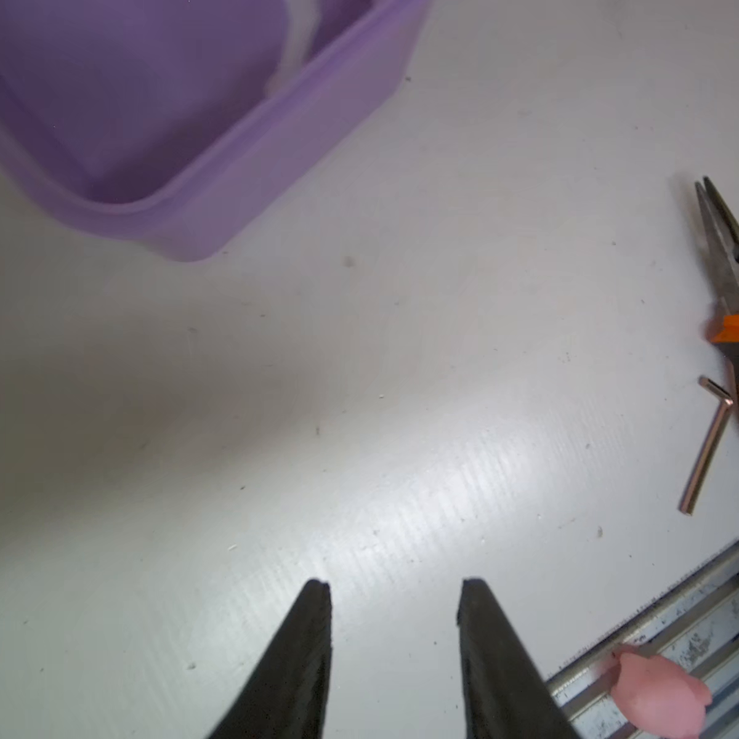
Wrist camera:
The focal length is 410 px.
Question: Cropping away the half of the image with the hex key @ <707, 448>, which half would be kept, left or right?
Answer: left

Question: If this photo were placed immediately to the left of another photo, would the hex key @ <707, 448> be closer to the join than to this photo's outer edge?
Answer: yes

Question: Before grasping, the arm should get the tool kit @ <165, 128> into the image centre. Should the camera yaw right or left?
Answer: left

